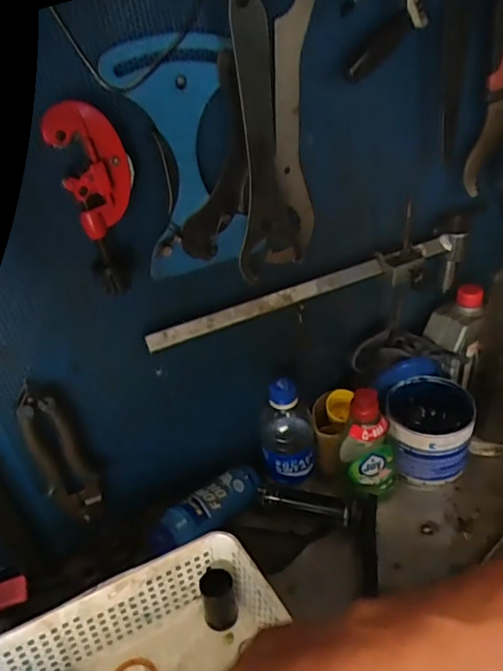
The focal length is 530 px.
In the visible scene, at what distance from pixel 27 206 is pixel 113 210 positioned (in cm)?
6.8

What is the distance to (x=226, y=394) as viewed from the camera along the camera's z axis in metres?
0.62

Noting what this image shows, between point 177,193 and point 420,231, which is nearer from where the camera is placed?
point 177,193

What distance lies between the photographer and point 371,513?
597mm

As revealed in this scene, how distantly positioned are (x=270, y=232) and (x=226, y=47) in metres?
0.16

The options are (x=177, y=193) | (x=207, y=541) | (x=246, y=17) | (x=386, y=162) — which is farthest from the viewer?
(x=386, y=162)

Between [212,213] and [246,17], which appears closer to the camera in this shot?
[246,17]

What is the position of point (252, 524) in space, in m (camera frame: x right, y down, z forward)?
(0.001, 0.222, 0.627)

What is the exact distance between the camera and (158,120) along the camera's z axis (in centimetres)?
43.5

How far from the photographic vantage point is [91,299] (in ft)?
1.57

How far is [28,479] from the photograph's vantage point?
544mm

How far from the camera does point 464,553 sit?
1.879 ft

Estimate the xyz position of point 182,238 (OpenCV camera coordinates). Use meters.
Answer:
(-0.062, -0.087, 0.479)

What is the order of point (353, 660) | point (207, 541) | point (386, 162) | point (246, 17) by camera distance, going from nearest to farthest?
point (353, 660)
point (246, 17)
point (207, 541)
point (386, 162)

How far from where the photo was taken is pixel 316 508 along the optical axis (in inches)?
24.00

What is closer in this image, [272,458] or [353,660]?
[353,660]

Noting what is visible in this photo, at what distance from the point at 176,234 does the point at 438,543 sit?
0.43 metres

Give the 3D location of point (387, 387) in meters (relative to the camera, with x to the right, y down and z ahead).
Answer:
(0.172, 0.066, 0.674)

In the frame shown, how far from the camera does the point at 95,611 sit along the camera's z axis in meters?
0.48

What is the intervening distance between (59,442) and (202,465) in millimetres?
194

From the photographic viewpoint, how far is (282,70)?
18.90 inches

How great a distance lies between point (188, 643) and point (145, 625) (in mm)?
45

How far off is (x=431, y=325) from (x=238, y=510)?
1.080 feet
